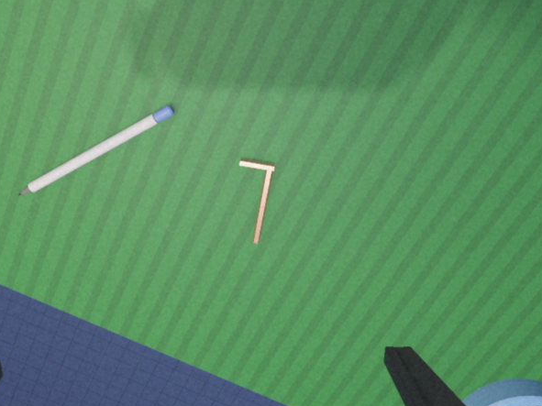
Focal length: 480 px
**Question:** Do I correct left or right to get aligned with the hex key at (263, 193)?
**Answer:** right

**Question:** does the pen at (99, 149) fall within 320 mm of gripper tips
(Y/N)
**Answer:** Y

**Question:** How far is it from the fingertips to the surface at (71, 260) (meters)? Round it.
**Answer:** 0.26 m

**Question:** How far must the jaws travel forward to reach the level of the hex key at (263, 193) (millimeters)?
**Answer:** 195 mm

